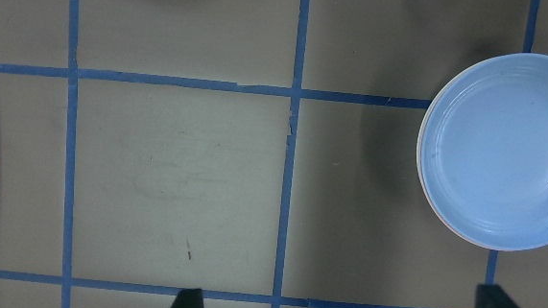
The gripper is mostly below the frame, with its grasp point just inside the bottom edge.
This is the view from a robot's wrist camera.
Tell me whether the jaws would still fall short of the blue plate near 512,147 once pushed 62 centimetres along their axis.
no
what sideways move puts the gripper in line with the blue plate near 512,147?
215 millimetres right
